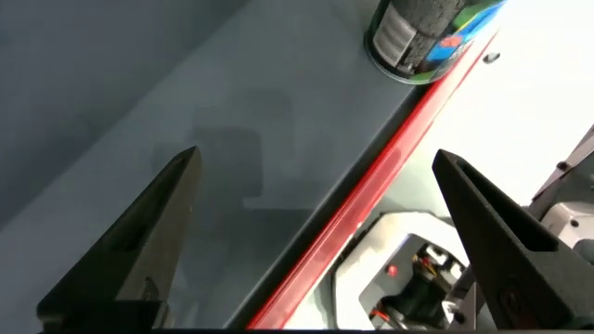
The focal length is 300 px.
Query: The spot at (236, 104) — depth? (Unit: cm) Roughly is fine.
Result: 21 centimetres
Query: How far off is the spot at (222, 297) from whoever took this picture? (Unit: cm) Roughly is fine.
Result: 17 centimetres
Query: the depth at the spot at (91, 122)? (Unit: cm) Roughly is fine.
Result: 20 centimetres
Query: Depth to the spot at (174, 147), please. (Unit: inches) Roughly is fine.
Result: 8 inches
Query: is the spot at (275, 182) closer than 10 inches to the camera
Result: Yes
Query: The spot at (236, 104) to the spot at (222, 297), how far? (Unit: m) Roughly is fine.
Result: 0.12 metres
